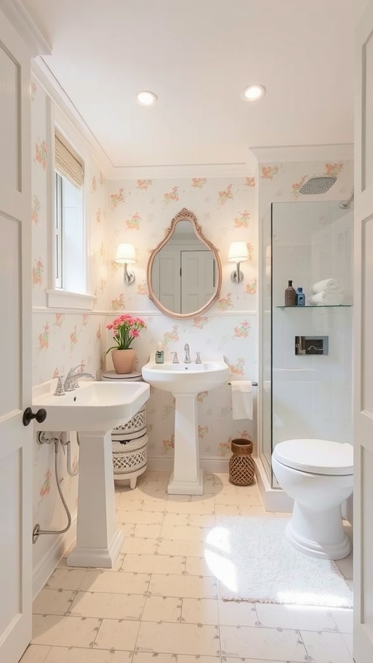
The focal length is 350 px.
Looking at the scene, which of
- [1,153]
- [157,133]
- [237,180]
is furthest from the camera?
[237,180]

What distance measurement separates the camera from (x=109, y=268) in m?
2.85

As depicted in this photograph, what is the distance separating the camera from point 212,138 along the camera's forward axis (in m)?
2.29

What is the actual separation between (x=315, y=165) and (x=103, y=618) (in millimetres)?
2922

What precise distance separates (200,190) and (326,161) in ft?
3.11

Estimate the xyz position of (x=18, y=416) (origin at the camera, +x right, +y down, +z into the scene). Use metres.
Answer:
(-0.57, 0.29, 1.18)

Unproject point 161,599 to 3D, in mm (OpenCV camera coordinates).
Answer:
(-109, 1165, 1507)

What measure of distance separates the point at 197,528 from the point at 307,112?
8.27 ft

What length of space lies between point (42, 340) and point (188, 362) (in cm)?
121

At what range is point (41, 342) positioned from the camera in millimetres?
1707

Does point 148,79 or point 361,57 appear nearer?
point 361,57

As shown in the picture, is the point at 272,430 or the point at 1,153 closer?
the point at 1,153

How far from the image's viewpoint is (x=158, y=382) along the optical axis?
2256 mm

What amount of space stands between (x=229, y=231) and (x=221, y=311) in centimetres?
64

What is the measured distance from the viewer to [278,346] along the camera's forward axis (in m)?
2.39

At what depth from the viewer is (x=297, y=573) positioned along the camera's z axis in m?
1.67

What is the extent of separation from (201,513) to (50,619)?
40.2 inches

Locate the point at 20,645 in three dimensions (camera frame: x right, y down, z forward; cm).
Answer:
(-58, 110, 121)

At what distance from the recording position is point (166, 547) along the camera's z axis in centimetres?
186

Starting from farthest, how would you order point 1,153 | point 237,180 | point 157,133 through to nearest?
1. point 237,180
2. point 157,133
3. point 1,153

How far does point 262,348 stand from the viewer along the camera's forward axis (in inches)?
102

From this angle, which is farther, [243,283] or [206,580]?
[243,283]

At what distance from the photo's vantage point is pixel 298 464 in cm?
179
